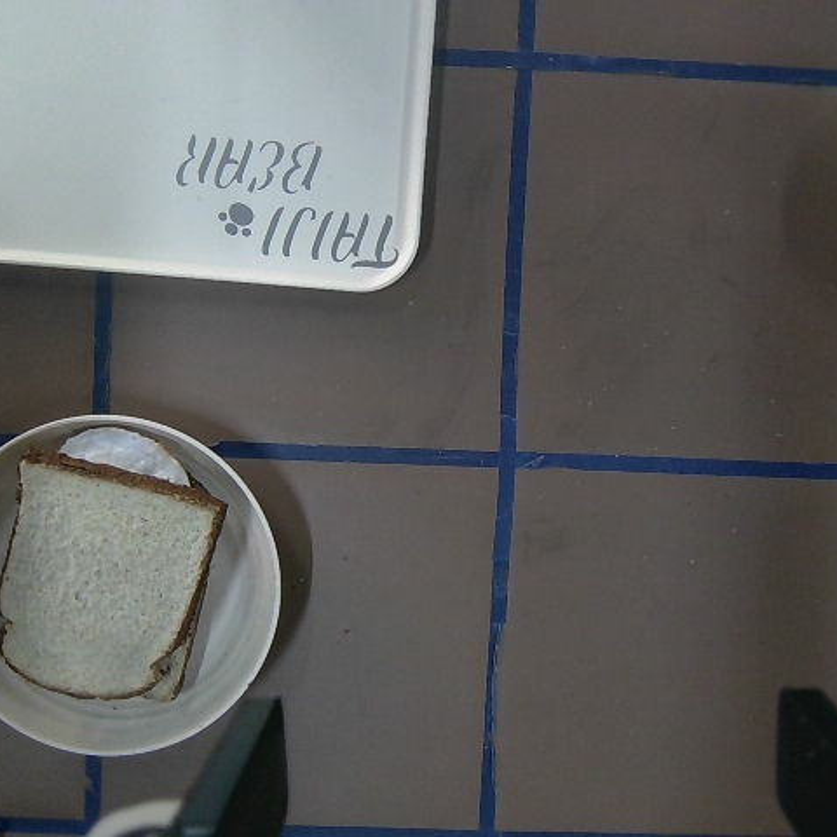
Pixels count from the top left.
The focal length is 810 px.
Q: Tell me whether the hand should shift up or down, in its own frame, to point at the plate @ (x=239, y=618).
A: down
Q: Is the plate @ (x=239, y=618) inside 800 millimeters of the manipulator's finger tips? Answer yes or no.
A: yes
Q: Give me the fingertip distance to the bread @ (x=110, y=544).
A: 355 millimeters
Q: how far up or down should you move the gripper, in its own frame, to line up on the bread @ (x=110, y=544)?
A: down 44 millimeters
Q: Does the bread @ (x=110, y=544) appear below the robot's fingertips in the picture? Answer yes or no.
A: no
